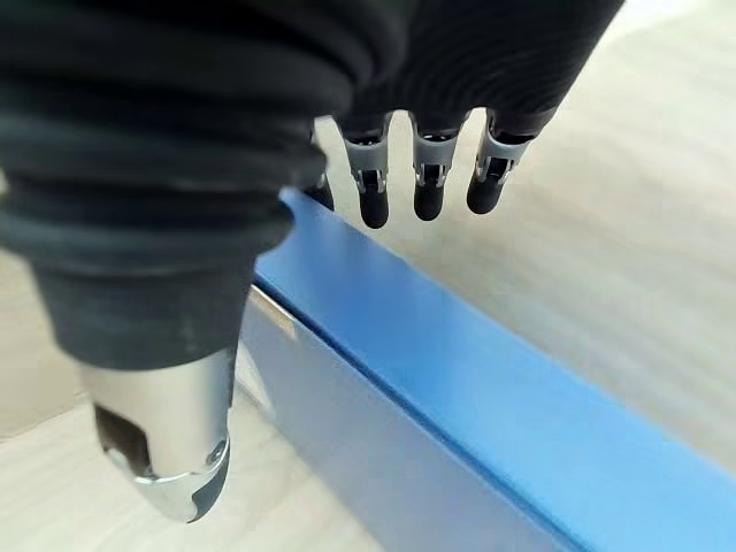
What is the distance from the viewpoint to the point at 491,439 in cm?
9.4

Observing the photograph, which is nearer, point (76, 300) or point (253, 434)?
point (76, 300)

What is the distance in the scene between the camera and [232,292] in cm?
6.4

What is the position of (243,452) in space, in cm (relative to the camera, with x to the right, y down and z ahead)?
(-8.3, 12.4, 28.1)

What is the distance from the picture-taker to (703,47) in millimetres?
156

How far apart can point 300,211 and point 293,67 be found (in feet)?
0.301

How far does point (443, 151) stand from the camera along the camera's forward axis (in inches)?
5.25

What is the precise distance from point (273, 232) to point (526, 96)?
6.2cm

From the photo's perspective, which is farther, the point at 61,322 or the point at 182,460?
the point at 182,460

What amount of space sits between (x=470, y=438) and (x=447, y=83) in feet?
0.273

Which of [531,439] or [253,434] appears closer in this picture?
[531,439]

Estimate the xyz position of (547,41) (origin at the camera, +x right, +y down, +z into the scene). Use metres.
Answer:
(0.034, -0.043, 0.061)

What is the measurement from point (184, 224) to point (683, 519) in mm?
120

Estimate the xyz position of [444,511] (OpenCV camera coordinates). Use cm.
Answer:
(3.3, 7.6, 12.6)

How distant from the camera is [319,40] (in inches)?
1.92

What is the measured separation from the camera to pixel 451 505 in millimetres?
118

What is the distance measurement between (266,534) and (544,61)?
0.289 metres

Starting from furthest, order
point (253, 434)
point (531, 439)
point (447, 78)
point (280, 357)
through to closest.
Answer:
point (253, 434) > point (280, 357) > point (531, 439) > point (447, 78)

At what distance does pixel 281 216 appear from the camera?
2.62 inches

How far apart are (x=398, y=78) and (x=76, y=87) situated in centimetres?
5.4

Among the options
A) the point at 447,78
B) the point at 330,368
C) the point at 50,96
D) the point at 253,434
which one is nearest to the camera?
the point at 50,96

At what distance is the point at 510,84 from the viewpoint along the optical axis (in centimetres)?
7.3

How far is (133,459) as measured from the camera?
0.083m
